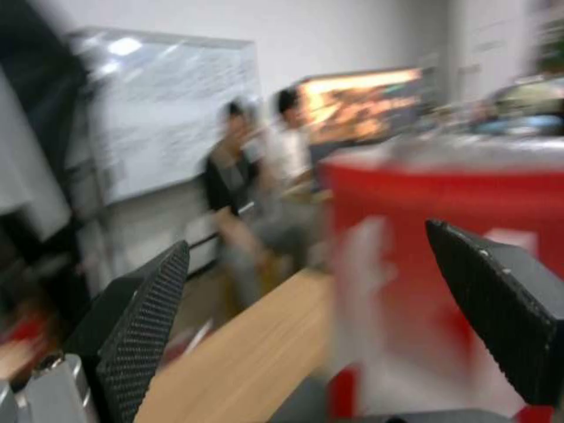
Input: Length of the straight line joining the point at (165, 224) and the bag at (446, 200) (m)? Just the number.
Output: 2.80
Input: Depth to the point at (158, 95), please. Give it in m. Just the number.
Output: 2.38
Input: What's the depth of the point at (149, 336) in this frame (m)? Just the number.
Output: 0.09
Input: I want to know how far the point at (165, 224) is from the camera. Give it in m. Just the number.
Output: 2.72
